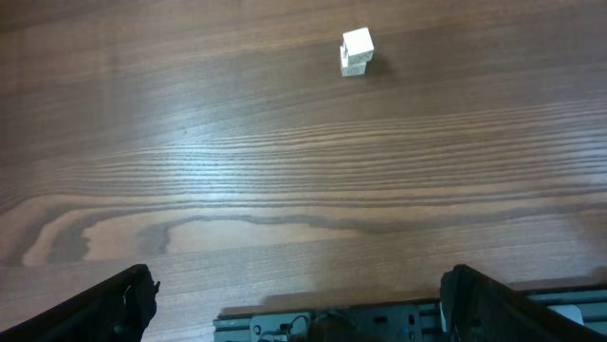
will need to grip the cube at pixel (357, 38), how wide is it
32 millimetres.
